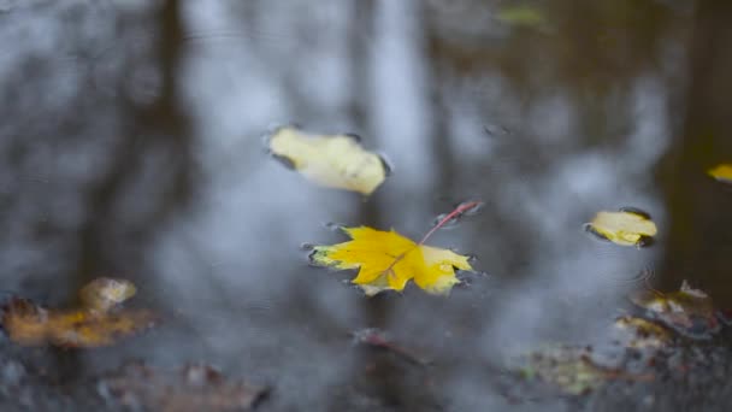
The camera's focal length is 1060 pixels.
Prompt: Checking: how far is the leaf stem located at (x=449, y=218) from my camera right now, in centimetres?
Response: Approximately 67.1 centimetres

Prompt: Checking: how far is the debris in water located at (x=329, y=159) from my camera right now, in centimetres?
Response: Approximately 71.5 centimetres

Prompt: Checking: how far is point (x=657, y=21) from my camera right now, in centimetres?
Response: Approximately 94.6 centimetres

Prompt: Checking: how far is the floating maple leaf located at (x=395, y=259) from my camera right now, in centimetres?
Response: Approximately 63.1 centimetres

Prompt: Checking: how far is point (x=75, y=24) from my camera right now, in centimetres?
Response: Approximately 87.0 centimetres

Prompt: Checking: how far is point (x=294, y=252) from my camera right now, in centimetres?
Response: Approximately 63.9 centimetres

